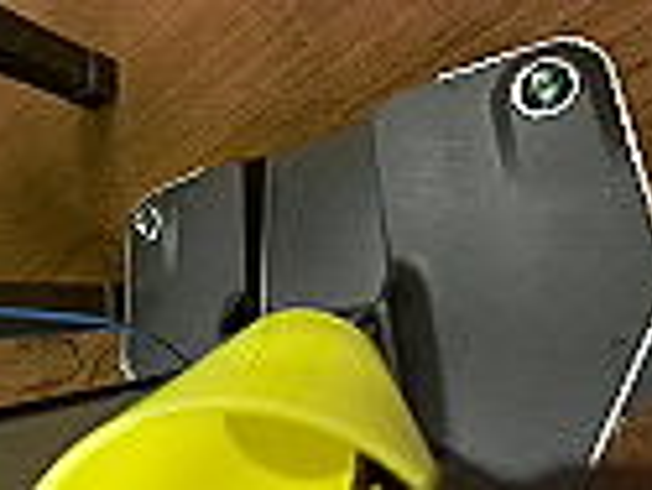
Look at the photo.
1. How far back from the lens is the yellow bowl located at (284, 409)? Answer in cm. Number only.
8.8
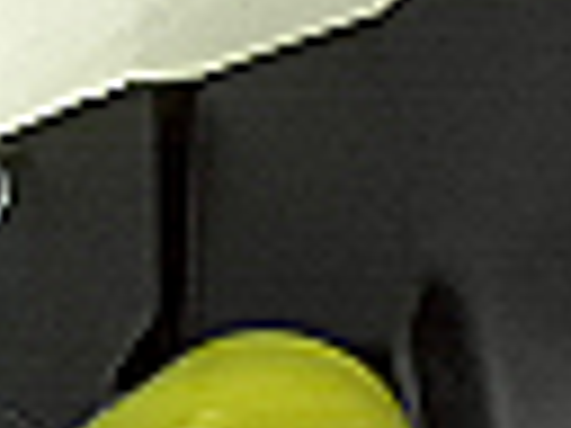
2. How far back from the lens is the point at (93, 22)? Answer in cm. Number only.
103.9
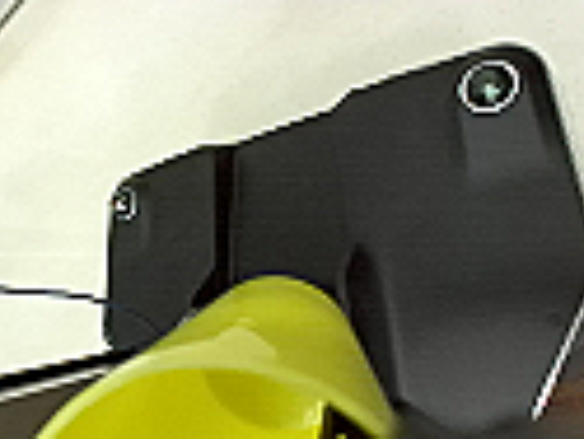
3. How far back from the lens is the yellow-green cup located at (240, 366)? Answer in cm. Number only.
10.7
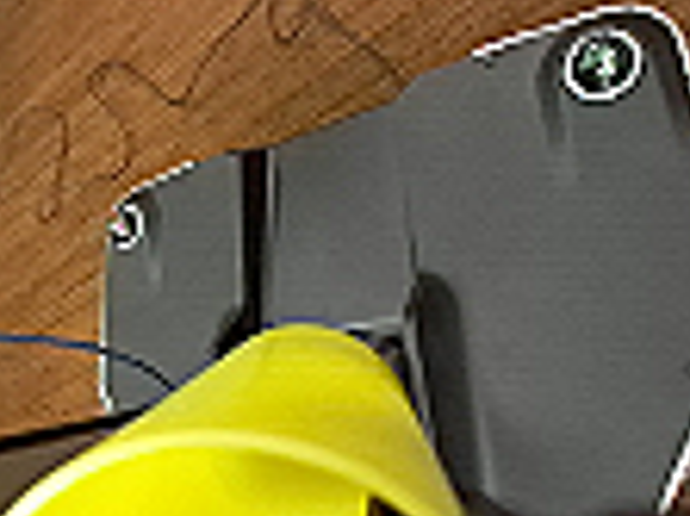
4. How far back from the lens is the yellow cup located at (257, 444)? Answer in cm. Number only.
9.1
